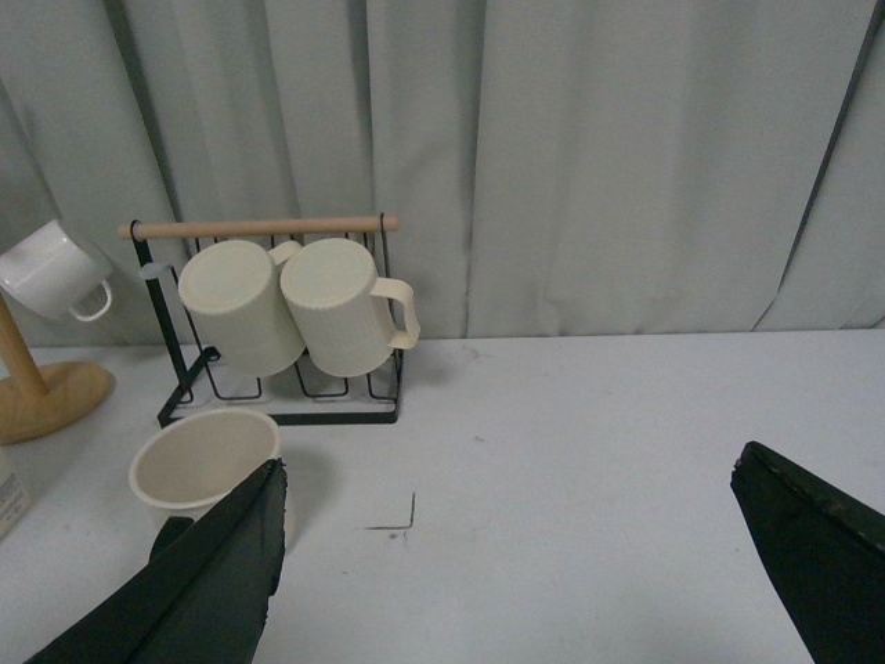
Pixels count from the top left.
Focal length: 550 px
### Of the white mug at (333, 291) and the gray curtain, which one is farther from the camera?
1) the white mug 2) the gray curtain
2

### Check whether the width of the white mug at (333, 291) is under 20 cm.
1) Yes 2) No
1

